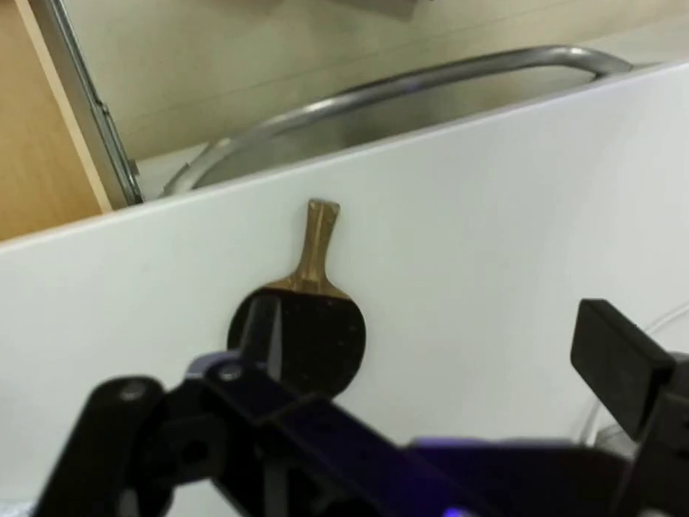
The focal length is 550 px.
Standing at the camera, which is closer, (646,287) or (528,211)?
(528,211)

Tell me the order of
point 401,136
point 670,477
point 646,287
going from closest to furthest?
1. point 670,477
2. point 401,136
3. point 646,287

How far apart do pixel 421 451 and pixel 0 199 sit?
704 mm

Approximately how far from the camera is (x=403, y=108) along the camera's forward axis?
632 millimetres

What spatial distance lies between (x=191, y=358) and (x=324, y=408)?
0.520 meters

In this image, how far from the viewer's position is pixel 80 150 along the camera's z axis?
1.851ft

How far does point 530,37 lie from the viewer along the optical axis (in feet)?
4.091

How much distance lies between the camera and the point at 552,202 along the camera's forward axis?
57.8 cm

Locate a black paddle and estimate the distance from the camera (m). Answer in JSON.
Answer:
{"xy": [326, 339], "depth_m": 0.586}

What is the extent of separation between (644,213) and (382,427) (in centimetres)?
37.7

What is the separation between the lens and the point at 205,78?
46.51 inches

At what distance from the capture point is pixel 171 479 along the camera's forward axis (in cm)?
11.2

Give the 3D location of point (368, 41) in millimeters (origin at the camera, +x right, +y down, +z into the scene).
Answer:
(52, -478, 1206)

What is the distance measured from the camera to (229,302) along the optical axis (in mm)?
565

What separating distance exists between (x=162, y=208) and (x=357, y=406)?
31.6 cm

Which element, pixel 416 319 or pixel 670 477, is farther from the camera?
pixel 416 319

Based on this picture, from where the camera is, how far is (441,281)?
594 millimetres

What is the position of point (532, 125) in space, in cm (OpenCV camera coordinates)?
(18.3, -13.0, 54.2)
